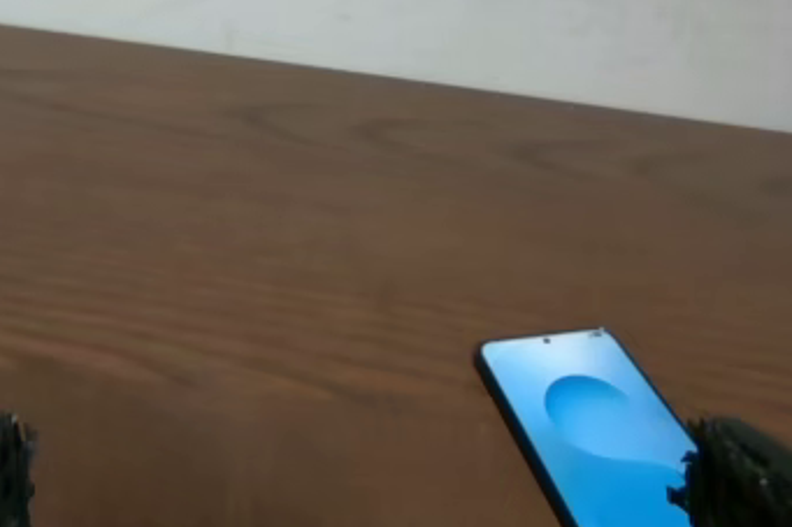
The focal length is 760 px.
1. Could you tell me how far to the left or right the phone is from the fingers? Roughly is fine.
Probably 10 cm right.
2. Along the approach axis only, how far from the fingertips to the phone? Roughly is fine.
The phone: 17 cm.
